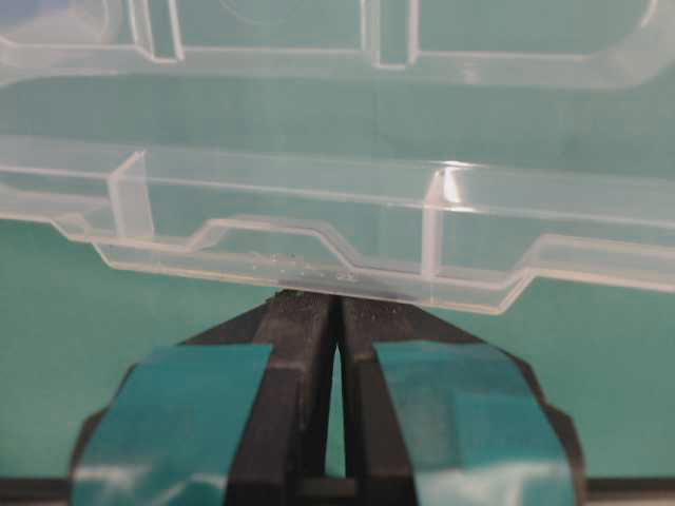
Prompt: For this image, is pixel (158, 431) less than 10 centimeters away from the camera?
Response: Yes.

Prompt: Depth to pixel (531, 406), please. In cm, please.
Response: It's roughly 7.4 centimeters from the lens.

Prompt: Does pixel (477, 393) fall at a range of less than 10 centimeters from the camera?
Response: Yes.

